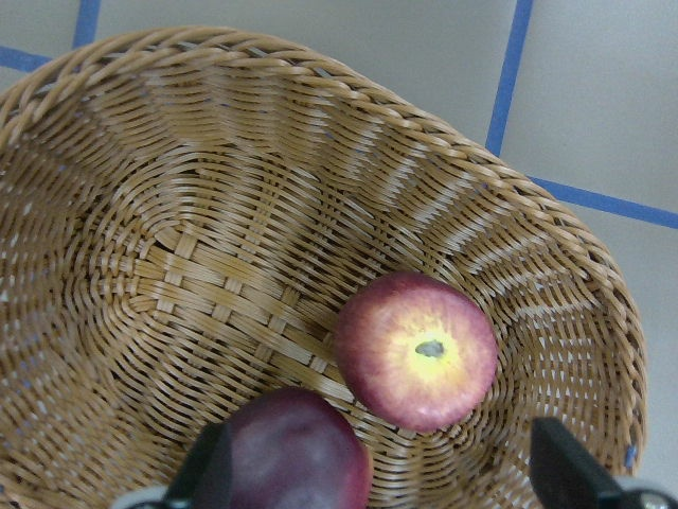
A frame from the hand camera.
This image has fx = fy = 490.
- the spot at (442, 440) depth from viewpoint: 29.0 centimetres
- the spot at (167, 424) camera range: 26.4 centimetres
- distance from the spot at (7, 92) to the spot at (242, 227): 11.6 centimetres
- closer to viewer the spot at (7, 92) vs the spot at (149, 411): the spot at (7, 92)
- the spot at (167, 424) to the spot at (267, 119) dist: 16.9 centimetres
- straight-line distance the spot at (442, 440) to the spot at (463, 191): 14.9 centimetres
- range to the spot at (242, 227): 26.2 centimetres
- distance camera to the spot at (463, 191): 24.1 centimetres
